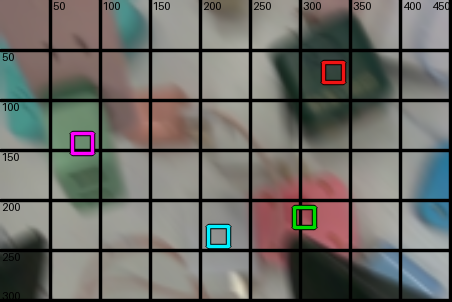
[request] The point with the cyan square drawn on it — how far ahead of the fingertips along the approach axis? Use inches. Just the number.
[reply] 3.4
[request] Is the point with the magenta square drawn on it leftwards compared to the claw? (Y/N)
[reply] Y
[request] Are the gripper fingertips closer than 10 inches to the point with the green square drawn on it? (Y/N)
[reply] Y
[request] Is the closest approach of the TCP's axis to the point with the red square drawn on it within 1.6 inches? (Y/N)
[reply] N
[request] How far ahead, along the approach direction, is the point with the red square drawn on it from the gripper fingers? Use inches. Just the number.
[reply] 5.4
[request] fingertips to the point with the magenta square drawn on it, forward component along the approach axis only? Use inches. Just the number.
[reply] 1.5
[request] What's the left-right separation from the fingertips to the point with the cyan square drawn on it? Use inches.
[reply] 1.4 right
